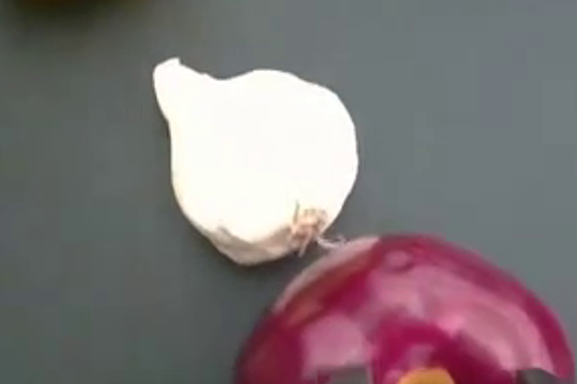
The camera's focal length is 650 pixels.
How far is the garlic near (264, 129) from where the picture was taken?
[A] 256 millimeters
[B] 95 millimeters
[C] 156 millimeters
C
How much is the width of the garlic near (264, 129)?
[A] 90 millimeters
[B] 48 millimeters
B
